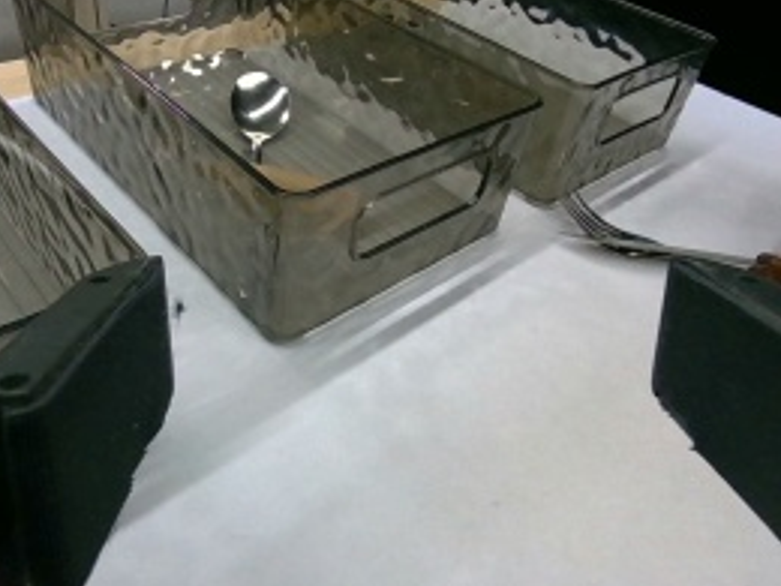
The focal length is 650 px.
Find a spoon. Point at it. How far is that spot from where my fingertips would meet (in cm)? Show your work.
Where the fingertips would meet: at (418, 290), depth ≈ 11.4 cm
Spoon: at (259, 94), depth ≈ 38.3 cm
Forward = object depth - fingertip depth = 38.3 - 11.4 = 26.9 cm
Right of the fingertips ≈ -7.0 cm
Down from the fingertips ≈ -9.7 cm
Distance = √(forward² + right² + down²) = √(26.9² + (-7.0)² + (-9.7)²) = 29.4 cm
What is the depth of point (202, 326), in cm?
27.2
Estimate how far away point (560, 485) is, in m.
0.234
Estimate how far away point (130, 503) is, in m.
0.209
